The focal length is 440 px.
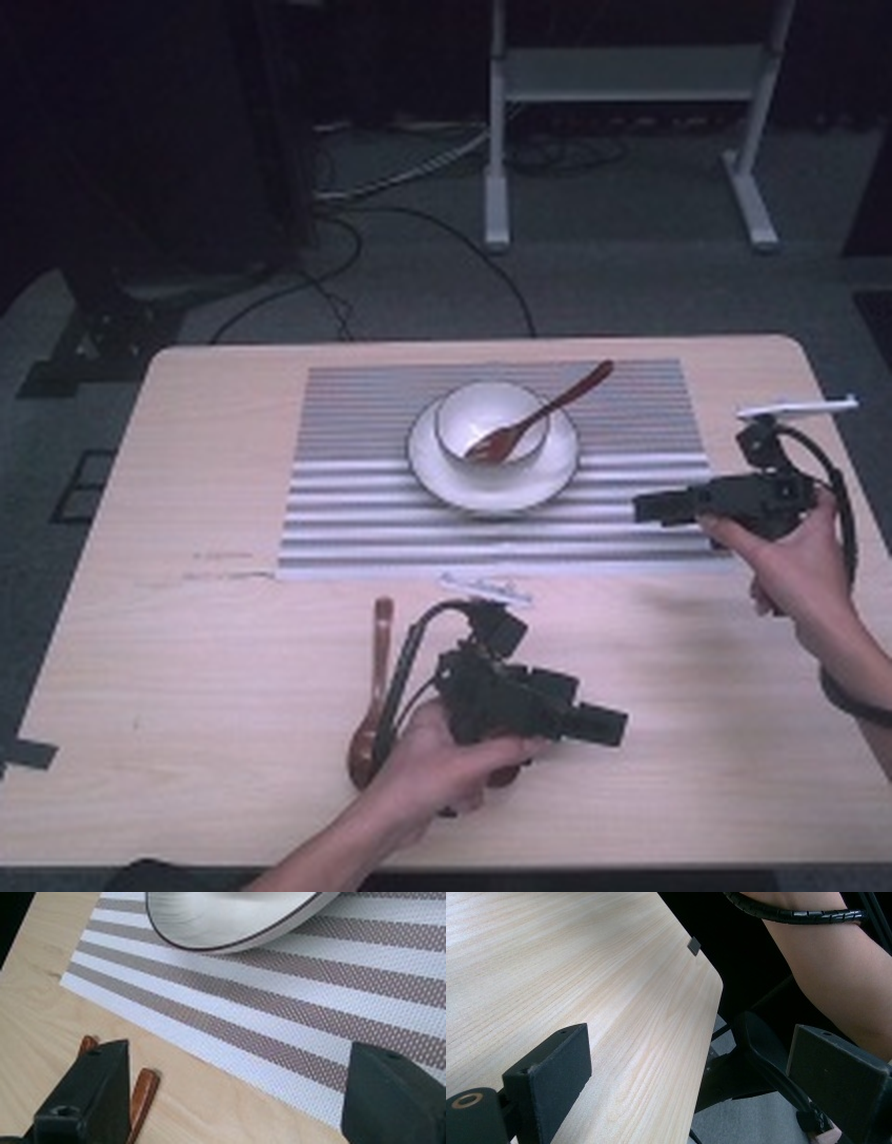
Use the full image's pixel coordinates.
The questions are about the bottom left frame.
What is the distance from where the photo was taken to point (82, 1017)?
0.366 meters

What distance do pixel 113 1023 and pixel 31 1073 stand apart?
0.130 meters

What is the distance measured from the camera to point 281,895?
0.244m

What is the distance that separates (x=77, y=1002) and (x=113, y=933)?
70 millimetres

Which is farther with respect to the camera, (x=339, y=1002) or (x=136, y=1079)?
(x=136, y=1079)

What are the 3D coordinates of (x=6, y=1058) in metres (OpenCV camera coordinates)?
(-0.231, 0.044, 0.449)

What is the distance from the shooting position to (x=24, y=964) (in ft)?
1.672

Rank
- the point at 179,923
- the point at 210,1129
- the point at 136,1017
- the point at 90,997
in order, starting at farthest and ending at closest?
the point at 90,997 → the point at 136,1017 → the point at 179,923 → the point at 210,1129

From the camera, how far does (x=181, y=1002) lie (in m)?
0.283

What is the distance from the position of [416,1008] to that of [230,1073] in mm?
97

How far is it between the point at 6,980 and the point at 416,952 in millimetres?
496

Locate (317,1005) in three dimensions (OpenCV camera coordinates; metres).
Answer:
(0.045, -0.006, 0.213)

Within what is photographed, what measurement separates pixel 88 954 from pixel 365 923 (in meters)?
0.267

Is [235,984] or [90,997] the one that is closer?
[235,984]

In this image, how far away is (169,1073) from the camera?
26.8 cm

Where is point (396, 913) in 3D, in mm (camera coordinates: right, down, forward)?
(77, -47, 202)

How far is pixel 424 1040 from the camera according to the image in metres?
0.174

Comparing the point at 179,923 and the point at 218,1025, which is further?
the point at 179,923

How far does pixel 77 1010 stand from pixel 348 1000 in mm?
255

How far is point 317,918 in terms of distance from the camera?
0.232 m

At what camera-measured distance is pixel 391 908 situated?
0.672ft

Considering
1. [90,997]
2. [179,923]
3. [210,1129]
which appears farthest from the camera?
[90,997]

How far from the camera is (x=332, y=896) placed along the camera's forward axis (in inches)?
7.90
